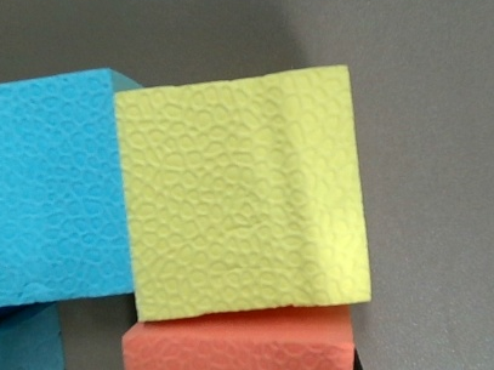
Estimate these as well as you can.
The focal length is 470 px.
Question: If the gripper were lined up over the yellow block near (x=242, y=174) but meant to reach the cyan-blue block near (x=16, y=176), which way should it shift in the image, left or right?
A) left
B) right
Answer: A

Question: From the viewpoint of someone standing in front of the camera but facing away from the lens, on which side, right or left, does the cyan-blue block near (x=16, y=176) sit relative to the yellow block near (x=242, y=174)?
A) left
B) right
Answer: A

